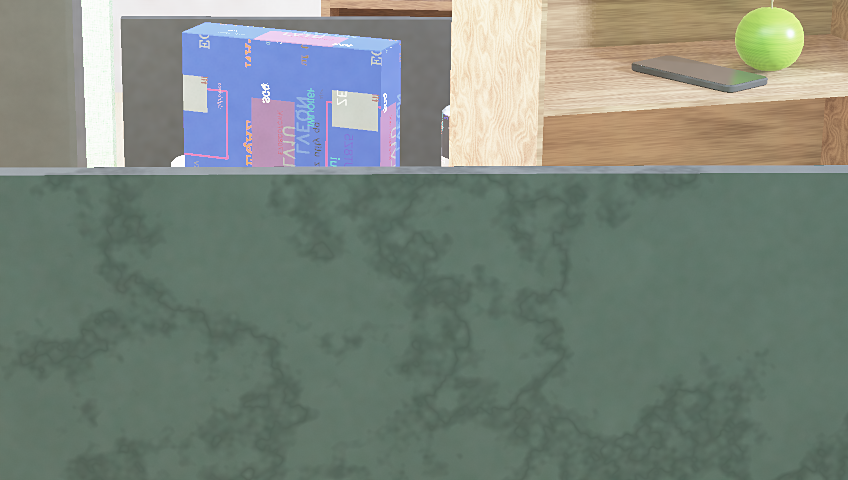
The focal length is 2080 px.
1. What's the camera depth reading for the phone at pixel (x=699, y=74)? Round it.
2.2 metres.
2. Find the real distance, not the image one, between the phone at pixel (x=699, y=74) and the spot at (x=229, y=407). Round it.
0.9 metres.
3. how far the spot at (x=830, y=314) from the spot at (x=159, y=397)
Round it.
0.5 metres.
